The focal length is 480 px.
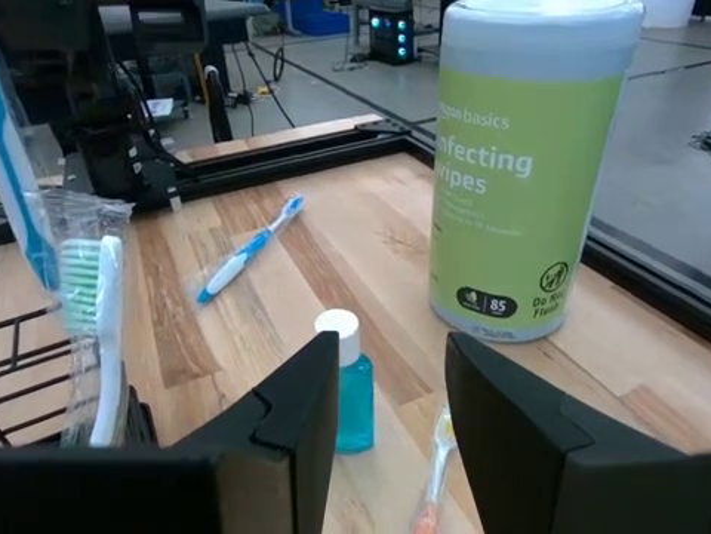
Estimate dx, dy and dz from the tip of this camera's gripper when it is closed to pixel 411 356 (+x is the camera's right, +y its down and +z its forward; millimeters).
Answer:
(31, 45, 234)

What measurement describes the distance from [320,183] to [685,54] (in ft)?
18.264

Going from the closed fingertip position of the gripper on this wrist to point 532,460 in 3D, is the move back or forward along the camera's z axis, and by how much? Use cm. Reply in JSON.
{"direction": "back", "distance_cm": 4.4}

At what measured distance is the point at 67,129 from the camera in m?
0.481

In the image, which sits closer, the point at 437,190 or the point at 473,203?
the point at 473,203

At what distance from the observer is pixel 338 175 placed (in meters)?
0.613

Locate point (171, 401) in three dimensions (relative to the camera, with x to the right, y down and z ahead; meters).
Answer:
(-0.123, 0.090, 0.318)

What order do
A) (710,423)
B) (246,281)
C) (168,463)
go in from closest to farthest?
(168,463)
(710,423)
(246,281)

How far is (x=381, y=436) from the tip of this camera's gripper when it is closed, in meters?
0.198

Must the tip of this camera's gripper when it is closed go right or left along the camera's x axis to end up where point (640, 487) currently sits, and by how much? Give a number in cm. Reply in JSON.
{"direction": "right", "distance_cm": 1.8}

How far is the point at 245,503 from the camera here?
4.1cm

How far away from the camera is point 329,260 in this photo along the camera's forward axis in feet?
1.478

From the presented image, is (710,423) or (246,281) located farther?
(246,281)

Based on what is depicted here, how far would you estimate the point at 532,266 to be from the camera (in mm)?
309

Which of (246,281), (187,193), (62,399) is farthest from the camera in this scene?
(187,193)

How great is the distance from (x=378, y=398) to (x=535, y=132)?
18.6cm

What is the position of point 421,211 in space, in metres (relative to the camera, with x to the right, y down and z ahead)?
(0.071, -0.060, 0.524)

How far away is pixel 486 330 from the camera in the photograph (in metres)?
0.345

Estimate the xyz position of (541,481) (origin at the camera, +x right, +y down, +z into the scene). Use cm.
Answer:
(2.4, 2.8, 6.3)

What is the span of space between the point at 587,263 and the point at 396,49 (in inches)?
187.59

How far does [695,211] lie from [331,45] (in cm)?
434.2

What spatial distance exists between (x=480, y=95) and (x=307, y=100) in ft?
12.710

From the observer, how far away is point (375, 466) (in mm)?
273

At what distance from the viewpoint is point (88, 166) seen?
1.672 feet

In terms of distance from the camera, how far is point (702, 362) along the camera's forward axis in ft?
1.076

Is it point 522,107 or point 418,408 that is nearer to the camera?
point 522,107

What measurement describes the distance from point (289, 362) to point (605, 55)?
0.241 meters
